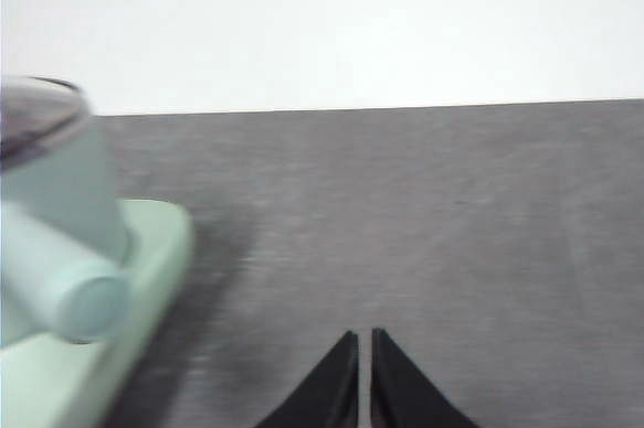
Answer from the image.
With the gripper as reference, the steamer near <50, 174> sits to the left.
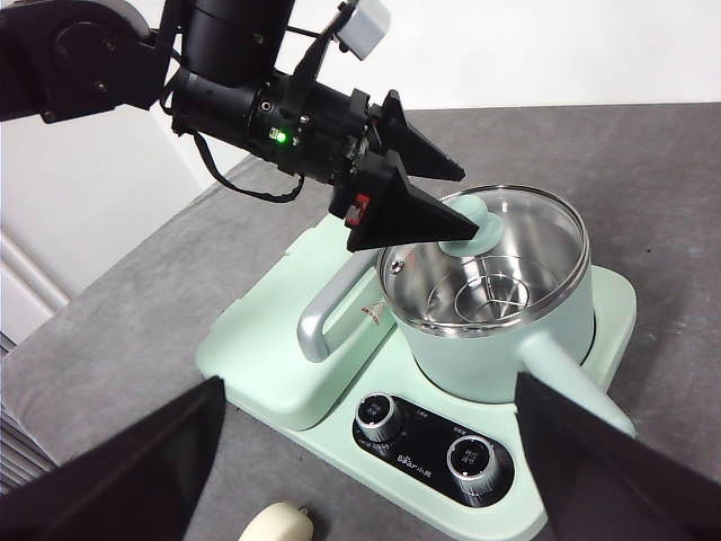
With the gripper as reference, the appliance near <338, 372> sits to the left.
